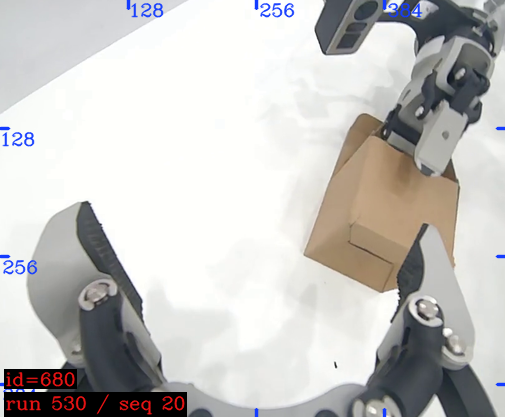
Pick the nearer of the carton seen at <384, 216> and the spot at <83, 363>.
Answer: The spot at <83, 363>
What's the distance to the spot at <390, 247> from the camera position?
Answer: 19.6 cm
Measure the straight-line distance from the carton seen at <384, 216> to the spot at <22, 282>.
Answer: 24.7 cm
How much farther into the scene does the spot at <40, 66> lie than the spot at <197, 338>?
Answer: 79.1 cm
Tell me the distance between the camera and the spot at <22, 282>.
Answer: 20.0 cm
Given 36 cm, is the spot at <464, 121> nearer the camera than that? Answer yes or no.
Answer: Yes
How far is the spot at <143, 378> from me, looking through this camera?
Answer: 6.6 cm
